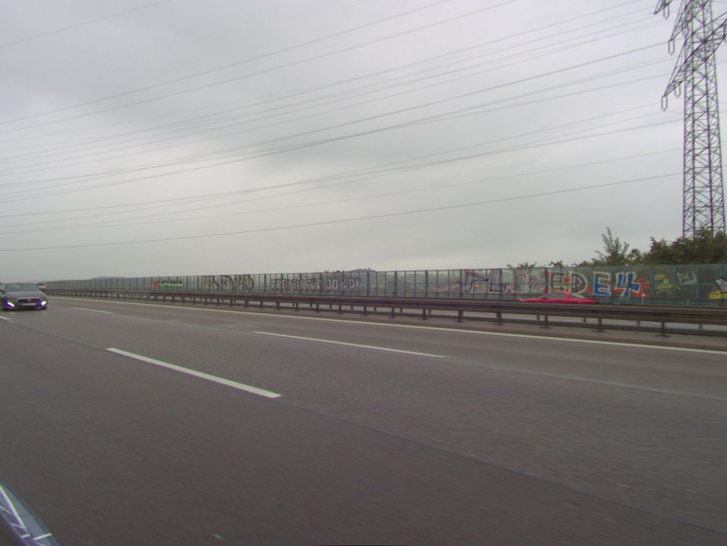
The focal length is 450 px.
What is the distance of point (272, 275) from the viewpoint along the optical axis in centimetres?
5456

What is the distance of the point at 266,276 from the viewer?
181 feet

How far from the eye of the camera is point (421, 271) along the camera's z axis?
1548 inches

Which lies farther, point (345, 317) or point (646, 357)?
point (345, 317)

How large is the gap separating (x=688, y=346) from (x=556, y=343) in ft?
8.04

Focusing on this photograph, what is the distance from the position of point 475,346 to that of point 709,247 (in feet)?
102

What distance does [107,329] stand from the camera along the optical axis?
536 inches

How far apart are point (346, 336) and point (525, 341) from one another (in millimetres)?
4261

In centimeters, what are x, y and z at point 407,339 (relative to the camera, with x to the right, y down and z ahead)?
(104, 152, 1067)

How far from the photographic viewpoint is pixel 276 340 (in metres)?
10.7

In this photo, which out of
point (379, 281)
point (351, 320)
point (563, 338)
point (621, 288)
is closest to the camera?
point (563, 338)

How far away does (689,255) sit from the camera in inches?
1329

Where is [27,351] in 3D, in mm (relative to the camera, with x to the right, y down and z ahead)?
(-7107, 1623, 9630)

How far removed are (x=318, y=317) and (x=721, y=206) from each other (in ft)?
152

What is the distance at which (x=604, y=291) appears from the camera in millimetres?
29419

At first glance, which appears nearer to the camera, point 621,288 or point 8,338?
point 8,338

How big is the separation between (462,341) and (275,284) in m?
45.5

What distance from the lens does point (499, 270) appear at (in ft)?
113

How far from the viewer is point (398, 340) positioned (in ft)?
34.6

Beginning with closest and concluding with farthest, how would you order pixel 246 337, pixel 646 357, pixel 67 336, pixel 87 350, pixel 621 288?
pixel 646 357
pixel 87 350
pixel 246 337
pixel 67 336
pixel 621 288

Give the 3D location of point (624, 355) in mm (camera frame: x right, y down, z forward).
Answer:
(4760, 1453, 8261)

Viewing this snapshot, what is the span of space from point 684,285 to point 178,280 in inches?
2609

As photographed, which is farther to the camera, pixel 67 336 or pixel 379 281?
pixel 379 281
